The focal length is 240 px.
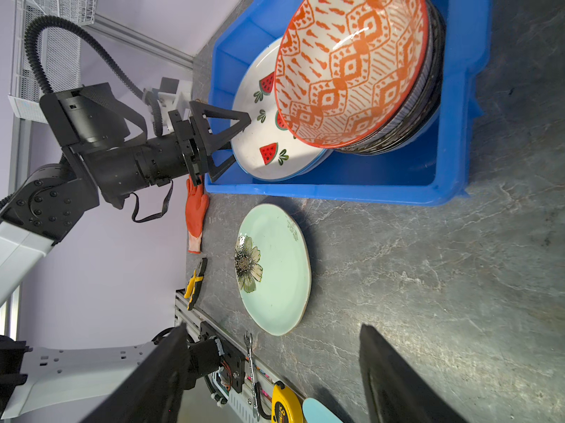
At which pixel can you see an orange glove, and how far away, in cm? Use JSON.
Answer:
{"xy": [196, 209], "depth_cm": 64.5}

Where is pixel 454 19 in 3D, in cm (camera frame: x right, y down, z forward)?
(10.5, -11.1, 14.7)

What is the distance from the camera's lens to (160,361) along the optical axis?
0.075 m

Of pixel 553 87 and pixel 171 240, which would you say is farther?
pixel 171 240

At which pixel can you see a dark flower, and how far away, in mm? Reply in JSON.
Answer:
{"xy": [248, 264], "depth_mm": 460}

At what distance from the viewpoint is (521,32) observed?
19.6 cm

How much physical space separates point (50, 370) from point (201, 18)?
2.513 ft

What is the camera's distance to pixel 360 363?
0.082m

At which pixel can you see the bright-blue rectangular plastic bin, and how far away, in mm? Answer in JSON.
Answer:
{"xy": [334, 190], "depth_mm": 213}

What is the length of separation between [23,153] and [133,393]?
2.494 feet

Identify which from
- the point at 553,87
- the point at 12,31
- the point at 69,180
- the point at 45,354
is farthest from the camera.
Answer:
the point at 12,31

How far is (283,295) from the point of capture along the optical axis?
38.6 centimetres

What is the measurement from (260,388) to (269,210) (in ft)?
1.011

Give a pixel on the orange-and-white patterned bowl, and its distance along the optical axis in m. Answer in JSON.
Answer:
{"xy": [348, 73], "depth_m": 0.221}

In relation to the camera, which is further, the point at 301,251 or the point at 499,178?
the point at 301,251

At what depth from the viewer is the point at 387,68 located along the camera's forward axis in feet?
0.649

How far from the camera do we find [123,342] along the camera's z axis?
0.714m

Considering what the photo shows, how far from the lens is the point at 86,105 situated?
24.8 centimetres

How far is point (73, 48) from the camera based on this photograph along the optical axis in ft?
1.610

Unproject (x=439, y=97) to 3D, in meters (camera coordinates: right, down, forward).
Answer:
(0.115, -0.079, 0.178)

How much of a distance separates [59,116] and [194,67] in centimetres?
61.2
